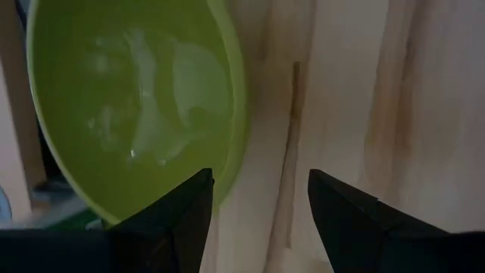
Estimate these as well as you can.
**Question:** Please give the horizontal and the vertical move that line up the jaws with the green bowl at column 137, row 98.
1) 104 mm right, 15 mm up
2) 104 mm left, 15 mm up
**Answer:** 2

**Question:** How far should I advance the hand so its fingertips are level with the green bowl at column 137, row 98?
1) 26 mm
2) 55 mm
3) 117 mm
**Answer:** 3

